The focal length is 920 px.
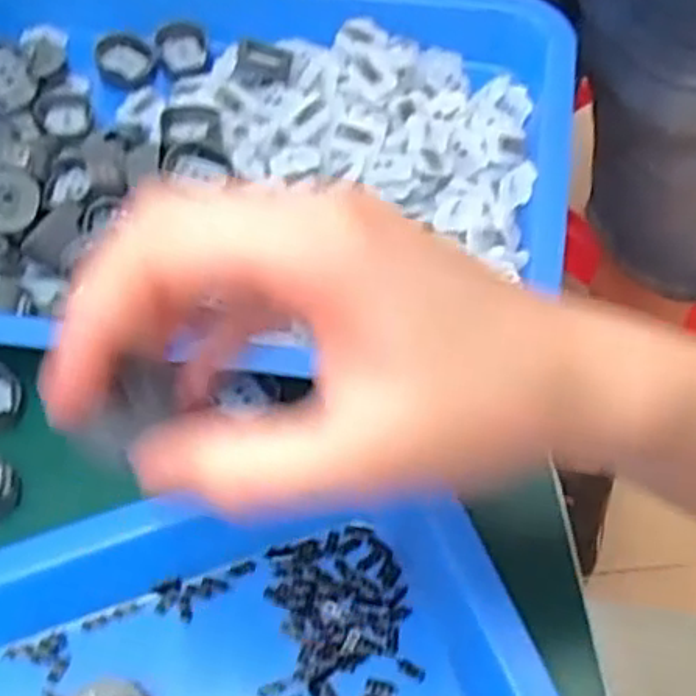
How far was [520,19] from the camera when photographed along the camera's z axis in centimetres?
43.9

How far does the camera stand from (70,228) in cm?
36.0

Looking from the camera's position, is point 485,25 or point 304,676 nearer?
point 304,676

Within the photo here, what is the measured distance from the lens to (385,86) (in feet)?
1.345

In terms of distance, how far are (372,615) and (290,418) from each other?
113 mm

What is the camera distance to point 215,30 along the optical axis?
46.7 cm

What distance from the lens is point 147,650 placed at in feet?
0.959

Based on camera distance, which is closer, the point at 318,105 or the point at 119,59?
the point at 318,105

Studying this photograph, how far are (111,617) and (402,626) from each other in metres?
0.097

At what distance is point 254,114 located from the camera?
42.0cm

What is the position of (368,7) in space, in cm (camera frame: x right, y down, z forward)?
(1.0, -15.9, 45.3)

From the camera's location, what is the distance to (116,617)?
29.9 cm

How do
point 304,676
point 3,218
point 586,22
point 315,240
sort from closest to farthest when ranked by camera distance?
point 315,240, point 304,676, point 3,218, point 586,22

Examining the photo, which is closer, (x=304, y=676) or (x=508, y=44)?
(x=304, y=676)

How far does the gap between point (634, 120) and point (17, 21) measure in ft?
1.301

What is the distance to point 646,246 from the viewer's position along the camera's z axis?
2.461ft

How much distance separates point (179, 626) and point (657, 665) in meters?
0.266

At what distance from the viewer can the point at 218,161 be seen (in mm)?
380

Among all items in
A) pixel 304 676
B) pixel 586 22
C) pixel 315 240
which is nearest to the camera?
pixel 315 240

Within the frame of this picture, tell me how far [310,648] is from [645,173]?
509mm

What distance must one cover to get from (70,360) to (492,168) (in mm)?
236

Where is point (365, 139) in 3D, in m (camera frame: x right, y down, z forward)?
(0.007, -0.087, 0.398)

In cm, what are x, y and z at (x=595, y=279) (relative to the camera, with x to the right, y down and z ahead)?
(29.9, -8.1, 111.6)
